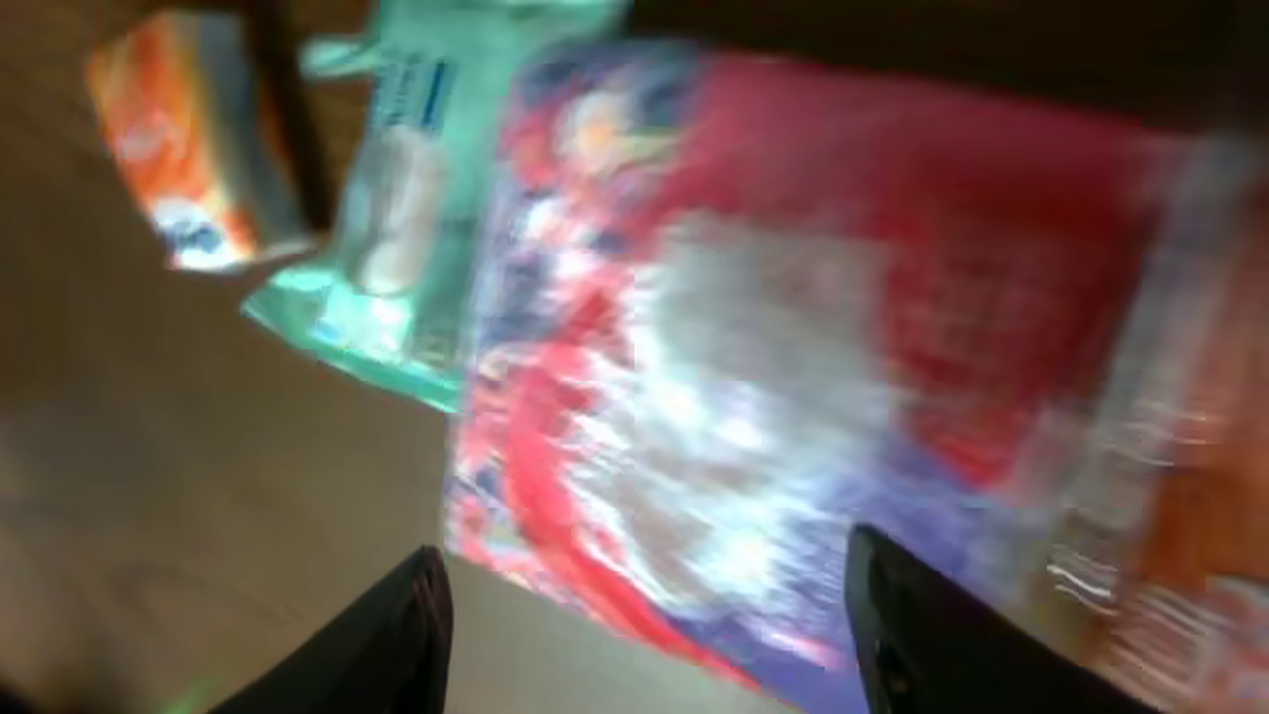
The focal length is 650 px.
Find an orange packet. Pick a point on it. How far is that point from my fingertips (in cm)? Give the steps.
Where the fingertips would meet: pixel (627, 590), depth: about 9.5 cm
Orange packet: pixel (173, 88), depth: about 18.0 cm
Ahead = object depth - fingertip depth = 18.0 - 9.5 = 8.5 cm
Right of the fingertips: about -12.8 cm
Down from the fingertips: about -11.0 cm
Total distance = sqrt(ahead^2 + right^2 + down^2) = sqrt(8.5^2 + (-12.8)^2 + (-11.0)^2) = 18.9 cm
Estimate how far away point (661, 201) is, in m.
0.121
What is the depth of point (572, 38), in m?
0.140
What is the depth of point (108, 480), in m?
0.314
